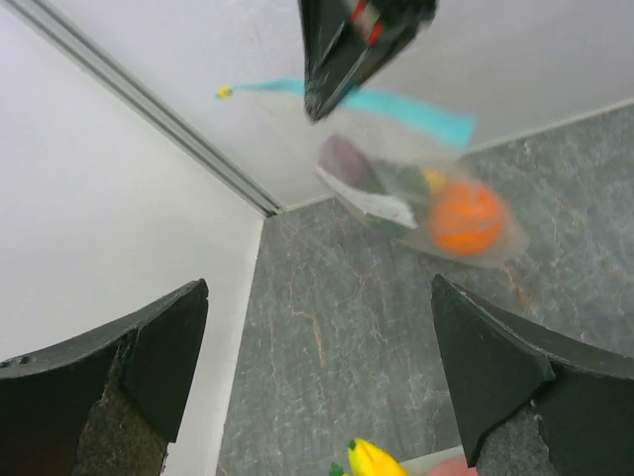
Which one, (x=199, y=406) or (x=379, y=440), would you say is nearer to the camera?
(x=379, y=440)

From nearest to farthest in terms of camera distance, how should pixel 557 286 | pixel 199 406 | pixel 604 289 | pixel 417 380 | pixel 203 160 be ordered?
pixel 604 289
pixel 557 286
pixel 417 380
pixel 199 406
pixel 203 160

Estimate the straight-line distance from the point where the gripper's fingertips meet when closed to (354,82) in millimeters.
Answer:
153

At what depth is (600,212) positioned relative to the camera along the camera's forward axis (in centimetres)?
43.0

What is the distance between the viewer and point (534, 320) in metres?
0.415

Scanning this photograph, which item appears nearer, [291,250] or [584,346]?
[584,346]

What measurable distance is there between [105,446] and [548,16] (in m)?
0.560

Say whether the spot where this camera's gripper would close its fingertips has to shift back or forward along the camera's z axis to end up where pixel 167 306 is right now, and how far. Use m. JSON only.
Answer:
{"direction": "back", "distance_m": 0.038}

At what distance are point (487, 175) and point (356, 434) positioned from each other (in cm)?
38.0

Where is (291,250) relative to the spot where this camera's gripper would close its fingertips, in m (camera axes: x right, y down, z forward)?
(-0.052, 0.000, 0.528)

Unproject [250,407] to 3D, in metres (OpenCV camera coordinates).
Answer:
(-0.106, 0.245, 0.565)

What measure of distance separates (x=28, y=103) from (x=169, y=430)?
51.7 centimetres

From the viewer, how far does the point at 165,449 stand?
0.110m

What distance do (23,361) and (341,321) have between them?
49.1 centimetres

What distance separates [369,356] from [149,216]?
37.2 centimetres

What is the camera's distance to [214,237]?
66.7 cm

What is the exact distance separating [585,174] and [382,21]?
1.267 ft

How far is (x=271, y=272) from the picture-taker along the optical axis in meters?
0.679

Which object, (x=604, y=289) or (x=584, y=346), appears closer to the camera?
(x=584, y=346)

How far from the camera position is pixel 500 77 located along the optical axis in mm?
512

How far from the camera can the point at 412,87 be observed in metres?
0.540

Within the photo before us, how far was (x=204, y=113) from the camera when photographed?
0.610m

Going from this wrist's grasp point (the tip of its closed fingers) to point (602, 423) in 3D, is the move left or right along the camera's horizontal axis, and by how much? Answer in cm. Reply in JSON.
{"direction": "right", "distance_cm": 4.4}

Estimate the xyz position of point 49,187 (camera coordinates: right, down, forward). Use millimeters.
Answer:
(-330, -62, 463)

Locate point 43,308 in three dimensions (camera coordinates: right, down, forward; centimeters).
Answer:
(-31.3, 7.8, 43.0)

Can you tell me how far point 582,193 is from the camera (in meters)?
0.450

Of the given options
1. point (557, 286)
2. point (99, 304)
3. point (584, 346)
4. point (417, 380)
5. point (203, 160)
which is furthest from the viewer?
point (203, 160)
